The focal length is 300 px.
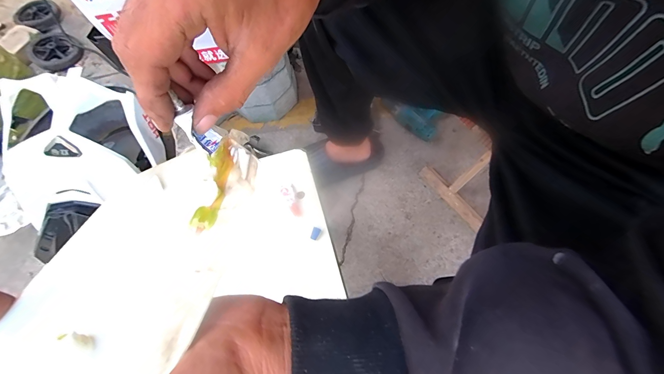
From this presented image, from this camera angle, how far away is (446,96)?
1.366 ft

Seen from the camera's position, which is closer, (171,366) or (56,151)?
(171,366)

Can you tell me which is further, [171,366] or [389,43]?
[389,43]

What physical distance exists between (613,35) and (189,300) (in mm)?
328

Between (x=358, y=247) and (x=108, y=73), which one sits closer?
(x=358, y=247)

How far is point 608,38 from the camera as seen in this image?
0.222m

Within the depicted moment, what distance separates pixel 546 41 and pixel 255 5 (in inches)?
10.10

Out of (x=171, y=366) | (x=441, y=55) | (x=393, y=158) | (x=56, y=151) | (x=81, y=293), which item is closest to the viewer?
(x=171, y=366)

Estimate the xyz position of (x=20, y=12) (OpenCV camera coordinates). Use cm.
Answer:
(-114.8, -64.4, 110.8)

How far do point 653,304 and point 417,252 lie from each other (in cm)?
58.2

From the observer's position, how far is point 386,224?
29.66 inches

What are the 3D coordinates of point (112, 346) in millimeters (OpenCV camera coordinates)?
(-98, 71, 134)

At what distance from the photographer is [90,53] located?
3.482 ft

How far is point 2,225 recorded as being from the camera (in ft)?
2.504

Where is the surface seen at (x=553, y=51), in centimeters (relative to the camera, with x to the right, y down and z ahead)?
(19.7, -12.1, 26.7)

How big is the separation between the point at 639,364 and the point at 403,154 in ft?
2.321

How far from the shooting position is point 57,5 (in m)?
1.130

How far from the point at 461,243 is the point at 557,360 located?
0.615m

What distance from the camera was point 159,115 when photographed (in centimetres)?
16.4

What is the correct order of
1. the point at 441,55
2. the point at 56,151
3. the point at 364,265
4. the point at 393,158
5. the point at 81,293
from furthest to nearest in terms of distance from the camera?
the point at 393,158 → the point at 364,265 → the point at 56,151 → the point at 441,55 → the point at 81,293

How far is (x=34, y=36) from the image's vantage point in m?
1.040

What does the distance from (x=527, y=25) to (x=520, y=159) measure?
0.148m

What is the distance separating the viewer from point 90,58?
1.049 m
